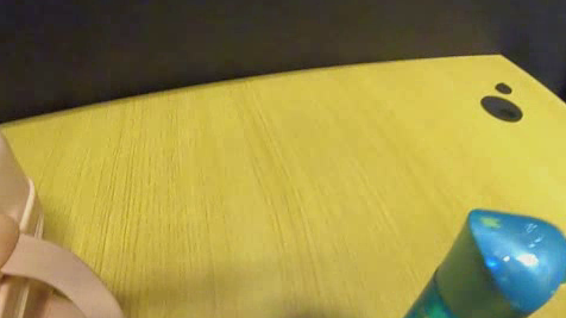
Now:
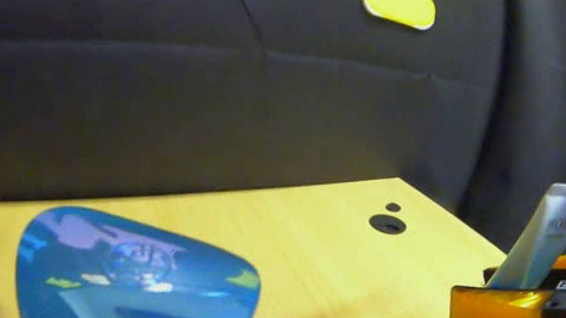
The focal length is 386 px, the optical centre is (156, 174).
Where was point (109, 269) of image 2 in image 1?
moved
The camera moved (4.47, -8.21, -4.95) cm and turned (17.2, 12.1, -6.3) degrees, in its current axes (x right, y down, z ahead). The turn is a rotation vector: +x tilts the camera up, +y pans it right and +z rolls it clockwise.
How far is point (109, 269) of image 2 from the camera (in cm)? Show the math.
Match in image 1: it moved, so can't triangulate
Estimated depth ≈ 7.2 cm
